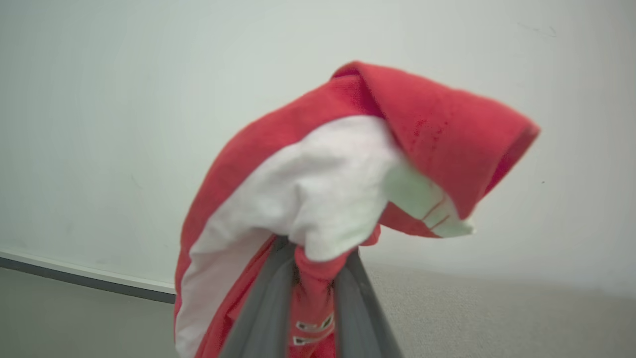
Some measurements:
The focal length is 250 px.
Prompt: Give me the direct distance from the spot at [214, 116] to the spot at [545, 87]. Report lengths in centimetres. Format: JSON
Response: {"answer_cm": 68.5}

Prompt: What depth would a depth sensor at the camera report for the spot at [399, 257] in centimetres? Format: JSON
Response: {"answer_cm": 61.3}

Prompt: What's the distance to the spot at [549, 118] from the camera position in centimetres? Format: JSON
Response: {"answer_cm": 47.3}

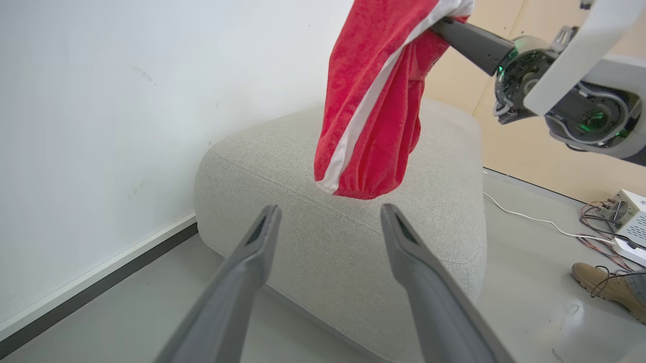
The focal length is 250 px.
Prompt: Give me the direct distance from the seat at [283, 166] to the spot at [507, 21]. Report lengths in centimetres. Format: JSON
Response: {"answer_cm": 148.2}

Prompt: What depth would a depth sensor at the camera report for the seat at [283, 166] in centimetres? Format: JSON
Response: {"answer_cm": 43.6}

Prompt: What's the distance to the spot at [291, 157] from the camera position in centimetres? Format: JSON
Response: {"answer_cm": 45.2}

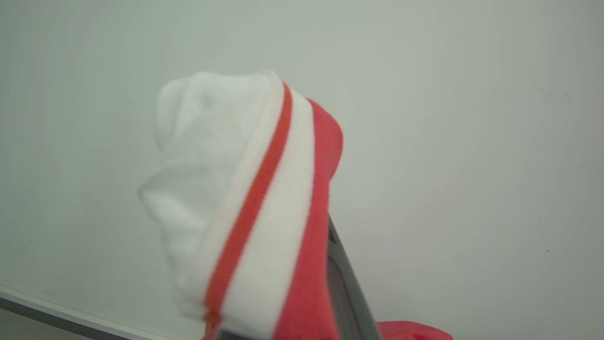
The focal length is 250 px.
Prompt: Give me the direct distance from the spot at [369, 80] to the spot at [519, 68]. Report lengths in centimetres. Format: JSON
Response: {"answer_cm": 25.7}

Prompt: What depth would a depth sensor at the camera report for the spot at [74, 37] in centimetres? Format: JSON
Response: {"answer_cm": 46.6}

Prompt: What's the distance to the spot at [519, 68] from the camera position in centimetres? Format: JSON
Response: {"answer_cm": 41.6}

